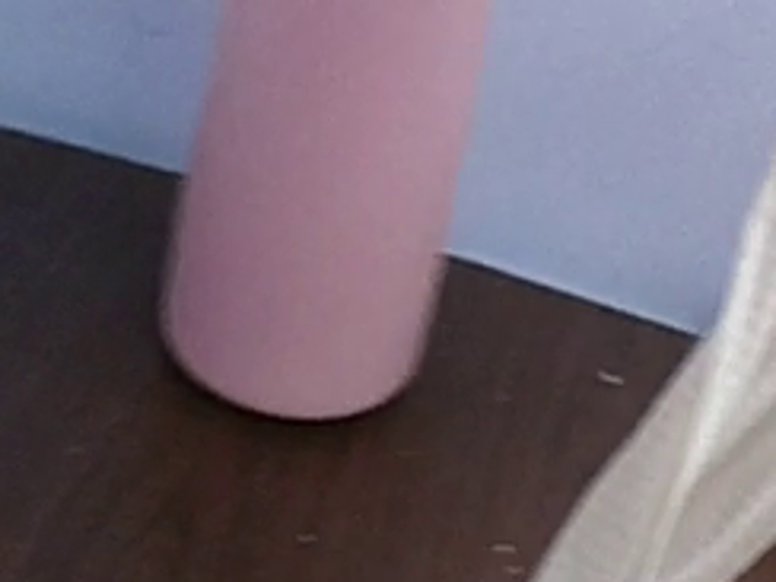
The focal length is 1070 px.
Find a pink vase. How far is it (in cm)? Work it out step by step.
Pixel: (319, 192)
Opposite edges: (214, 65), (469, 116)
Apparent span = sqrt((469 - 214)^2 + (116 - 65)^2) = 260 px
Actual span: about 10.1 cm
Distance = focal length * actual span / apparent span = 1070 * 10.1 / 260 = 41.6 cm
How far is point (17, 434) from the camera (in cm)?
45.1
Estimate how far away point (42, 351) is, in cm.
49.3
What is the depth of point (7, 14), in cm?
66.1
